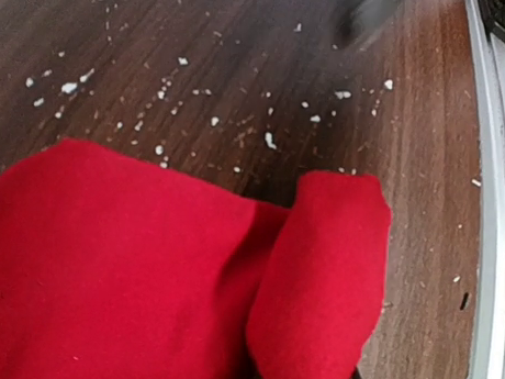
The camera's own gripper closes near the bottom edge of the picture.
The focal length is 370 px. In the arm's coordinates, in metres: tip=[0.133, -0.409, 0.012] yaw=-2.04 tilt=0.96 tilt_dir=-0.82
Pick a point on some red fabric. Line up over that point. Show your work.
Red fabric: at (118, 286)
Spot straight below the gripper: (288, 372)
Offset right in the image ≈ -0.053 m
Offset up in the image ≈ 0.020 m
Image right, in the arm's axes = (cos(yaw), sin(yaw)) = (cos(-2.04), sin(-2.04)) = (-0.452, -0.892)
Image up, in the arm's axes = (-sin(yaw), cos(yaw)) = (0.892, -0.452)
Move = offset right * image right + offset up * image up = -0.053 * (-0.452, -0.892) + 0.020 * (0.892, -0.452) = (0.042, 0.038) m
Goal = tip + move = (0.133, -0.409) + (0.042, 0.038) = (0.175, -0.371) m
Distance to move = sqrt(0.042^2 + 0.038^2) = 0.057 m
Lined up already (within 0.02 m)? 0.057 >= 0.02, so no
